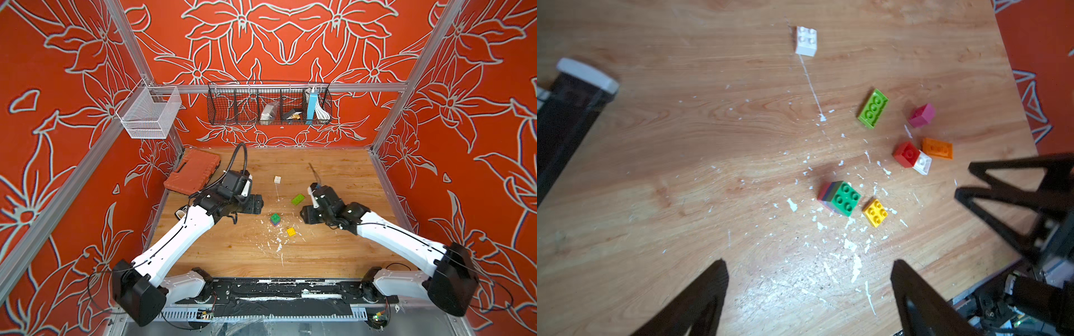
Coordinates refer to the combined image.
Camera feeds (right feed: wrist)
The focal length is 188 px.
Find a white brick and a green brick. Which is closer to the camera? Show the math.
White brick: pixel (806, 41), depth ≈ 29.9 cm
Green brick: pixel (845, 198), depth ≈ 24.2 cm
Depths: 24.2 < 29.9
Closer to the camera: green brick
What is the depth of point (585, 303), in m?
0.203
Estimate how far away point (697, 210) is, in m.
0.244
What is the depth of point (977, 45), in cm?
44.9
